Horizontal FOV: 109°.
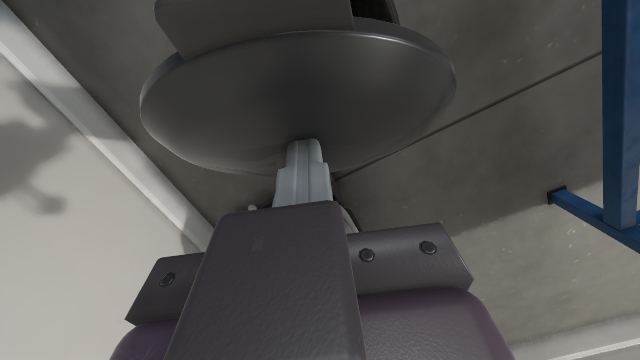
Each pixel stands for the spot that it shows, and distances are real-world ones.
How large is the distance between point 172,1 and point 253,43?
0.095 feet

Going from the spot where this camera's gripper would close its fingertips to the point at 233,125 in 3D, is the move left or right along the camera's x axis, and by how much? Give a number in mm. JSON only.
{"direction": "left", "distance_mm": 40}

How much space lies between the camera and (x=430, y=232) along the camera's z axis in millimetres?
71

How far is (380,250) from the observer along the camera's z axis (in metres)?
0.068

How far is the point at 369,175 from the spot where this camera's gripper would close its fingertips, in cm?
60.7

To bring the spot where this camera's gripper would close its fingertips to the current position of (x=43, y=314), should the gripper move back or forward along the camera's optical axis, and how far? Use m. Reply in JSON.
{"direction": "forward", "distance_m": 0.244}

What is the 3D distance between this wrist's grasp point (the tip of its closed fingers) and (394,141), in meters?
0.078

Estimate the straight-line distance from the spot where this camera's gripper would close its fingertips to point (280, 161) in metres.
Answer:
0.030

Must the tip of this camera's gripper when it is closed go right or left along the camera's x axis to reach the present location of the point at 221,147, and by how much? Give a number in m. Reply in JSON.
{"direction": "left", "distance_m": 0.057}

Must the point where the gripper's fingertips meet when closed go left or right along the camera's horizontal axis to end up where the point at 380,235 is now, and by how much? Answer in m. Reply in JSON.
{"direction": "right", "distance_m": 0.028}

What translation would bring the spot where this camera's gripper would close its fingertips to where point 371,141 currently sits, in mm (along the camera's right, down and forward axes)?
(47, -13, 13)

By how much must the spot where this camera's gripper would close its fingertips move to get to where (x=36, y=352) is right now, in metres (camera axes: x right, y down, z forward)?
(-0.456, 0.298, 0.220)

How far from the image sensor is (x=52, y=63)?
1.919 feet

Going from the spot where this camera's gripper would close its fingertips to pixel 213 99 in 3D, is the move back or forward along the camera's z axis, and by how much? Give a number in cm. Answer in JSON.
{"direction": "back", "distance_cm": 4.3}

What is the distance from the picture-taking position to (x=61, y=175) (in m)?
0.511

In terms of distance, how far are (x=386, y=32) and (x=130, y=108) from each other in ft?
2.629

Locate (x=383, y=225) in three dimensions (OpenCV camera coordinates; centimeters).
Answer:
(22.9, 16.4, 82.8)

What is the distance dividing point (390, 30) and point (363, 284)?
10.8cm

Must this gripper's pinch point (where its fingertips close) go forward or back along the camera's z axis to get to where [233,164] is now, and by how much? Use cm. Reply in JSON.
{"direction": "forward", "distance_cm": 3.1}

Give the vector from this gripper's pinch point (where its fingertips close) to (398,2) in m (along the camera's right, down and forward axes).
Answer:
(0.194, -0.403, 0.385)
